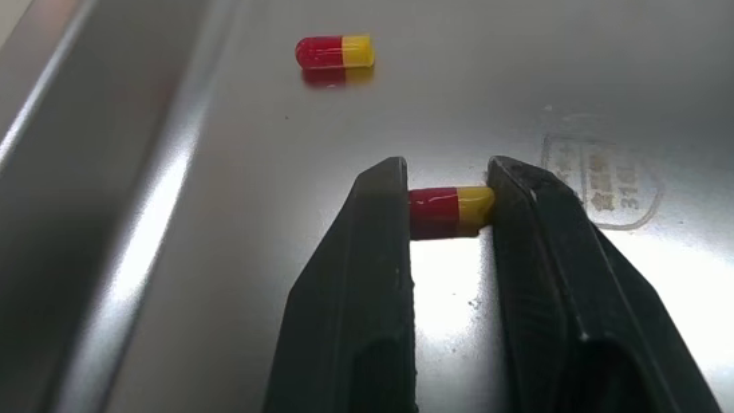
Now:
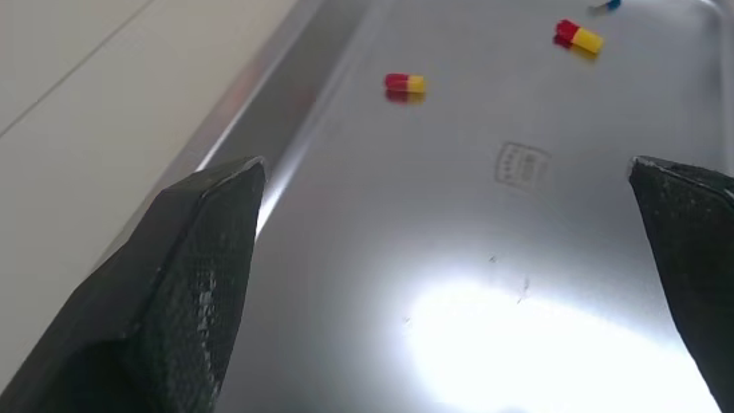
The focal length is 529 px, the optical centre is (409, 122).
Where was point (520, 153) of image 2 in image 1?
[577, 155]
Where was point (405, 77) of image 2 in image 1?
[335, 41]
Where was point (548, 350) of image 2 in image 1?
out of view
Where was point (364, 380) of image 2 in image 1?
out of view
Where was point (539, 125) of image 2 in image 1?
[588, 93]
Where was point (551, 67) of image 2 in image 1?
out of view
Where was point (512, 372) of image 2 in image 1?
out of view
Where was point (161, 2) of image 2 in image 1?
out of view
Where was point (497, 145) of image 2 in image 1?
[527, 146]
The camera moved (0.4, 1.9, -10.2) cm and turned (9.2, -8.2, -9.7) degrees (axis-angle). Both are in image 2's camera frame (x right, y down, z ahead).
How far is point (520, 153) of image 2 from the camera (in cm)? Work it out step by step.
In image 1: (577, 155)
Lens distortion: small
Corrected for the turn = (577, 155) rotated by (-9.2, 8.2, 9.7) degrees = (655, 284)
Disparity in x = 655 - 520 = 135 px
Pixels from centre = 655 - 409 = 246 px
Depth = (focal length * move right - pixels from centre * move ahead) / disparity = (529 * 0.4 - 246 * (-10.2)) / 135 = (211.6 - (-2509.2)) / 135 = 2720.8 / 135 = 20.2 cm
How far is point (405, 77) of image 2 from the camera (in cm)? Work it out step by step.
In image 1: (335, 41)
Lens distortion: small
Corrected for the turn = (335, 41) rotated by (-9.2, 8.2, 9.7) degrees = (419, 122)
Disparity in y = 122 - 77 = 45 px
Pixels from centre = 122 - 122 = 0 px
Depth = (focal length * move down - pixels from centre * move ahead) / disparity = (529 * 1.9 - 0 * (-10.2)) / 45 = (1005.1 - 0) / 45 = 1005.1 / 45 = 22.3 cm
